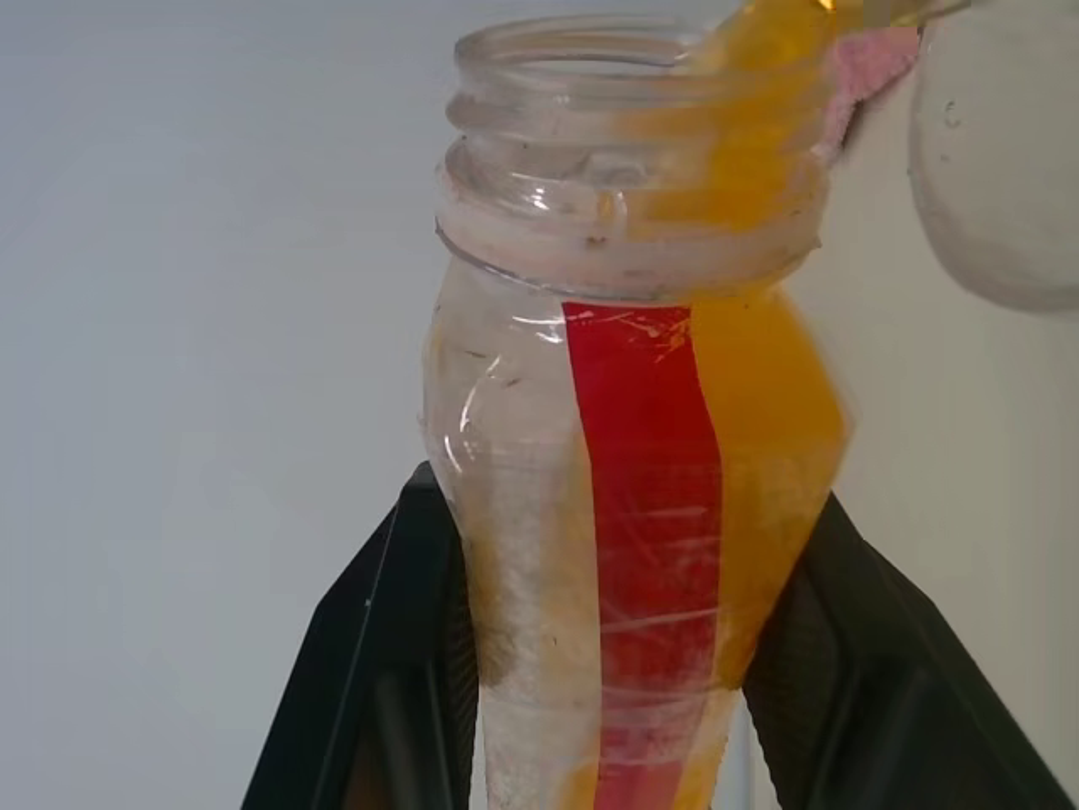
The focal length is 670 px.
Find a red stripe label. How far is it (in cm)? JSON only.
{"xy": [649, 485], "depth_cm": 6.0}
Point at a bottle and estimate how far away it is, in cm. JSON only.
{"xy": [692, 481], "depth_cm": 6.0}
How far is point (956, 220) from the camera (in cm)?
34.4
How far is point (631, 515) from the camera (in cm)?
6.1
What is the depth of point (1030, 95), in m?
0.30
